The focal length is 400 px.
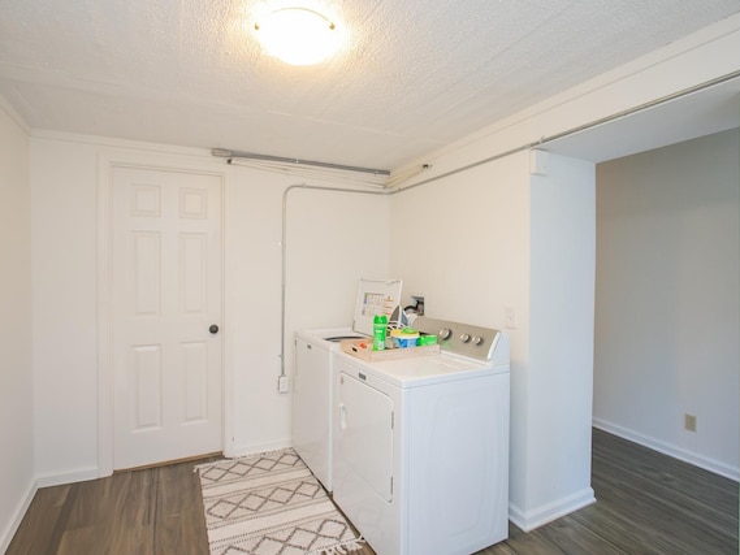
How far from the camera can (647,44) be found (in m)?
1.51

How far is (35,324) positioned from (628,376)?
4.15 m

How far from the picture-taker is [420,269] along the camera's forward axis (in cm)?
295

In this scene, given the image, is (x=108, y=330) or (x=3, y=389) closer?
(x=3, y=389)

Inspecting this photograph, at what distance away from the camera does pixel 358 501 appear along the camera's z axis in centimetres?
202

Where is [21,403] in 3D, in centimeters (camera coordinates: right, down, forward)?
(-190, 69, 215)

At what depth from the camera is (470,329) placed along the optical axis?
6.95 feet

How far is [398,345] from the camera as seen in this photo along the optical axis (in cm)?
217

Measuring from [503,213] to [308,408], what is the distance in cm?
172

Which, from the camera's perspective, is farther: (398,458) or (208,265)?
(208,265)

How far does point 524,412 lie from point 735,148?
7.29 ft

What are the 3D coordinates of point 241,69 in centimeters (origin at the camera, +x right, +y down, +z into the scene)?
(-53, -86, 165)

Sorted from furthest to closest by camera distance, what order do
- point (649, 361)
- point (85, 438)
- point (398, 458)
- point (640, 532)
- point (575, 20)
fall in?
1. point (649, 361)
2. point (85, 438)
3. point (640, 532)
4. point (398, 458)
5. point (575, 20)

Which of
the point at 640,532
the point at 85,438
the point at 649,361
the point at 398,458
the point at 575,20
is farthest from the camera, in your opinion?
the point at 649,361

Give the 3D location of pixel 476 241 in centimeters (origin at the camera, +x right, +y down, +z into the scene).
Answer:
(64, -22, 241)

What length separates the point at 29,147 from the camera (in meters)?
2.32

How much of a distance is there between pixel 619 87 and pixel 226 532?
9.02 feet

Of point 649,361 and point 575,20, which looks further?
point 649,361

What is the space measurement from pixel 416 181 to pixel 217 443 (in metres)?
2.41

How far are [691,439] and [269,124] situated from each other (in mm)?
3462

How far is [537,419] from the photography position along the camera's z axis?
2.14m

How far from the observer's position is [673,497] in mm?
2359

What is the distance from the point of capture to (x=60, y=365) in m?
2.42
